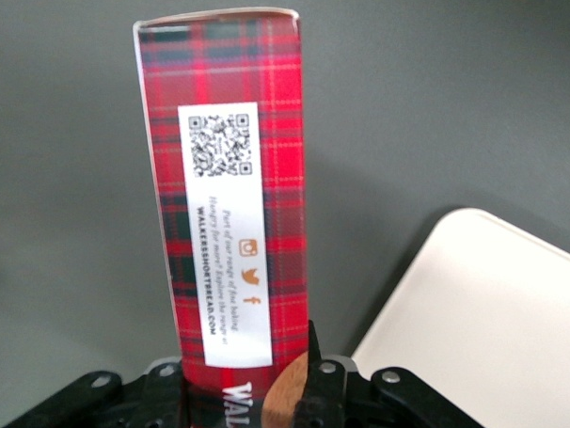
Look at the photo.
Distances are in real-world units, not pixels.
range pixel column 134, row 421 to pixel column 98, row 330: 37.0 centimeters
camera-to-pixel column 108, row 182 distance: 36.2 centimeters
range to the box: 9.0 centimeters
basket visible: 0
